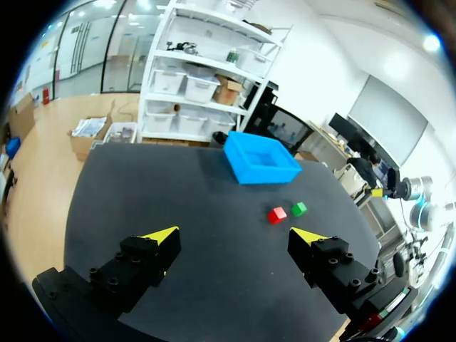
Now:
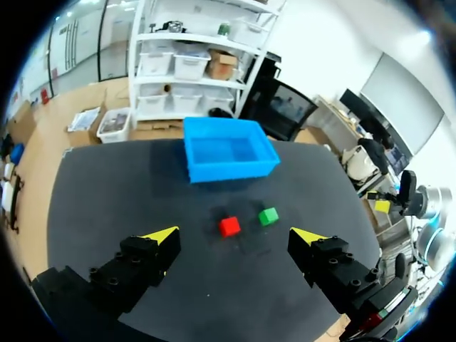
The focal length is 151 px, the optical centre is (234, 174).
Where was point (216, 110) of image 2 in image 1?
[218, 134]
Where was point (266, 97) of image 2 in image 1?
[265, 122]
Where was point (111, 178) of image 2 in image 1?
[163, 173]
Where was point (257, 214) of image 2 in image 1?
[290, 208]
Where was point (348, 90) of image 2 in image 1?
[336, 114]
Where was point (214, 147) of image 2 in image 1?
[247, 158]
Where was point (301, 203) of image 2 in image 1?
[315, 203]
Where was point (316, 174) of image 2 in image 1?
[321, 183]
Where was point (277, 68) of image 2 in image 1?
[274, 96]
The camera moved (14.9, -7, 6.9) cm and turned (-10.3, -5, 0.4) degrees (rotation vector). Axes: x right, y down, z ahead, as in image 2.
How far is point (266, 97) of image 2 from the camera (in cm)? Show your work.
In image 1: (265, 122)
Lens distortion: too large to triangulate
Estimated depth ≈ 108.4 cm
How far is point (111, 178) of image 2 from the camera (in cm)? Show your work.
In image 1: (163, 173)
Lens distortion: too large to triangulate
Estimated depth ≈ 26.2 cm
